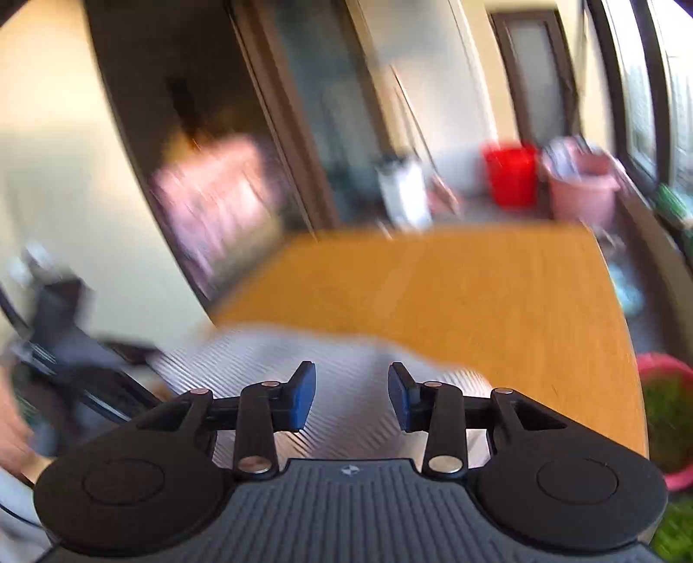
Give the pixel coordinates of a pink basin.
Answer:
(667, 403)

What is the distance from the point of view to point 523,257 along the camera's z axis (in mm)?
372

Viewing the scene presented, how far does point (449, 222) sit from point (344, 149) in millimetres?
838

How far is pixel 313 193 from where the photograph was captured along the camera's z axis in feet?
4.680

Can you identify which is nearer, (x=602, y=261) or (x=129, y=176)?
(x=602, y=261)

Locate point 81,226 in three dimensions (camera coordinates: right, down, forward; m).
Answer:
(-0.635, -0.159, 0.550)

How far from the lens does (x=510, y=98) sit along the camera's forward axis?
57.25 inches

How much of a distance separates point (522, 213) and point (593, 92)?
0.895 metres

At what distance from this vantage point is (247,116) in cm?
287.1

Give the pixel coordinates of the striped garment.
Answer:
[346,359]

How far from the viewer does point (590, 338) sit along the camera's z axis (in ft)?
0.784

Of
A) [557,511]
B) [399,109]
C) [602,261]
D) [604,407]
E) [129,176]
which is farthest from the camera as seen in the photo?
[399,109]

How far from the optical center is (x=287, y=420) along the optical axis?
0.085m

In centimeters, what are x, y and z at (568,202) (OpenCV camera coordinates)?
(96.9, -40.7, 115.8)

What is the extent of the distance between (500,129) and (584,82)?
2.106 feet

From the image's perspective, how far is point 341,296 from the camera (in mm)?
421

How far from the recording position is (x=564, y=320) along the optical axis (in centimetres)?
26.9

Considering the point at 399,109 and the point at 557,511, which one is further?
the point at 399,109

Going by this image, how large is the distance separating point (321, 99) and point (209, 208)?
0.991 m
